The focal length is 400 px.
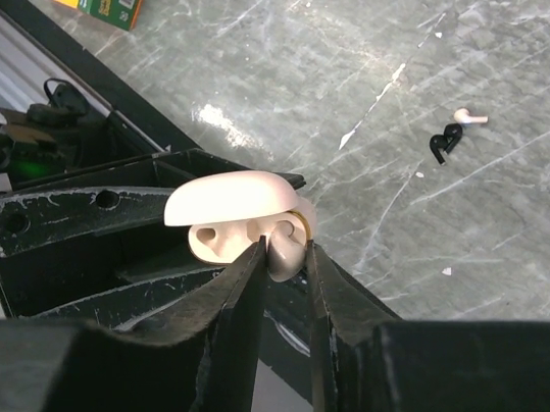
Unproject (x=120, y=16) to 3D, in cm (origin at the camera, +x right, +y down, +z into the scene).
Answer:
(-18.3, -22.6, 48.2)

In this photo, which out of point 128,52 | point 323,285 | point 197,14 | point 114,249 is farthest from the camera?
point 128,52

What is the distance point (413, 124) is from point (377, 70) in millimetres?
69

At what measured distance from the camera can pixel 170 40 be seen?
0.490 m

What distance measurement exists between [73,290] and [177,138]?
13.48 inches

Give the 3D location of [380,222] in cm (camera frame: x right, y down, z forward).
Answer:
(11.5, 1.8, 43.1)

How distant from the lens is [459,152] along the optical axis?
1.300 feet

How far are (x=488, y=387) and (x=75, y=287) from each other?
7.47 inches

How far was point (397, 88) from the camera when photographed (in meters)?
0.410

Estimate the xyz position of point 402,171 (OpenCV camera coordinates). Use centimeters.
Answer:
(13.5, -3.6, 41.7)

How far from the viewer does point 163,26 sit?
49.1 centimetres

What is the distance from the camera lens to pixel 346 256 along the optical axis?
1.470 ft

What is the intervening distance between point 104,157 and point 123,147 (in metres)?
0.030

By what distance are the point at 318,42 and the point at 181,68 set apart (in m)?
0.172

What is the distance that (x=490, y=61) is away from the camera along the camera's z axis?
37.8 cm

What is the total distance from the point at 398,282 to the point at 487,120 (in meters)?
0.192

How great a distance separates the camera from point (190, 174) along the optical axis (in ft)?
0.648

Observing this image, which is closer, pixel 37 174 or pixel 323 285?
pixel 323 285

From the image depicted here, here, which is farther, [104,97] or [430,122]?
[104,97]

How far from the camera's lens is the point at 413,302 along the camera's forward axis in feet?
1.407

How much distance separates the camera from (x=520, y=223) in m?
0.385

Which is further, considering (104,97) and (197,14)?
(104,97)

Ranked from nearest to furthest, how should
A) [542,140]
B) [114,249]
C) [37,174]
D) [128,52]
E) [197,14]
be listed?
[114,249] < [37,174] < [542,140] < [197,14] < [128,52]
